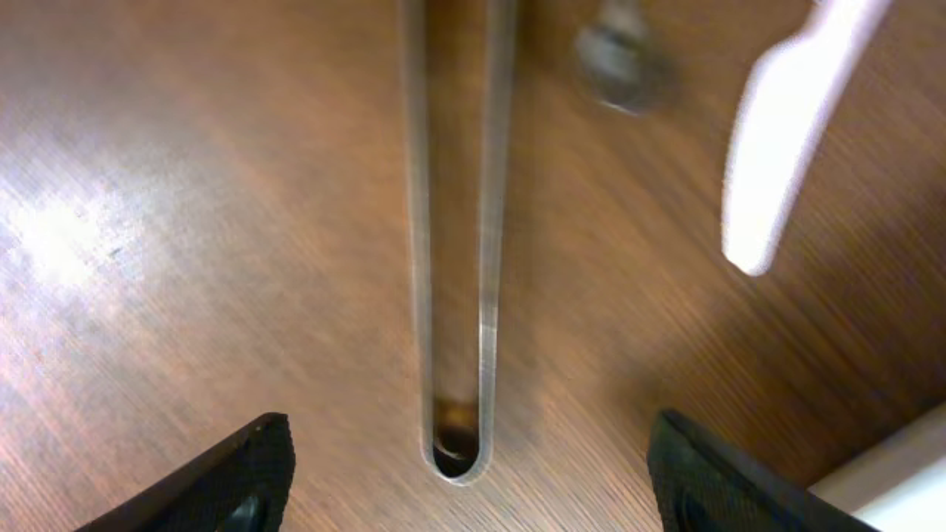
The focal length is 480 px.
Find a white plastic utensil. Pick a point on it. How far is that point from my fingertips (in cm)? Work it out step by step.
Where the fingertips would meet: pixel (469, 437), depth ≈ 9.5 cm
White plastic utensil: pixel (803, 71), depth ≈ 16.4 cm
Ahead = object depth − fingertip depth = 16.4 − 9.5 = 6.9 cm
Right of the fingertips ≈ 11.5 cm
Down from the fingertips ≈ -10.2 cm
Straight-line distance = √(ahead² + right² + down²) = √(6.9² + 11.5² + (-10.2)²) = 16.8 cm
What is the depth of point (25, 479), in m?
0.189
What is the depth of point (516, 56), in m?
0.169
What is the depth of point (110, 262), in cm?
18.2
